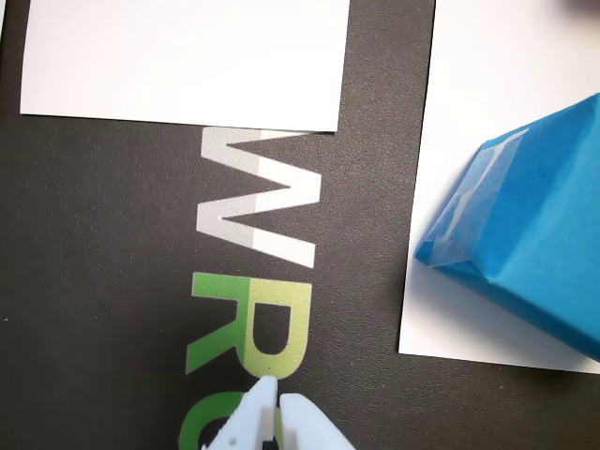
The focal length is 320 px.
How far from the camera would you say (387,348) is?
13.0cm

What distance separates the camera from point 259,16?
0.399 feet

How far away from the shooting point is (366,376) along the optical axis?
0.13m

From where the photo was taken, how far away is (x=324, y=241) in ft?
0.42

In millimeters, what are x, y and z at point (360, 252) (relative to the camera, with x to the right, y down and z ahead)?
(34, 3, 127)

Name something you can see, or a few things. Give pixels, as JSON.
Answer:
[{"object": "blue box", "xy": [525, 234]}]

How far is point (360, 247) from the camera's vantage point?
0.417 feet

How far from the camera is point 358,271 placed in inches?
5.04

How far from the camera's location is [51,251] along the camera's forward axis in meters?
0.13

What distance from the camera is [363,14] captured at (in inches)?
4.73

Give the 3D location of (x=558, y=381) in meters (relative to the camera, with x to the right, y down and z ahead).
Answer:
(0.114, 0.054, 0.129)
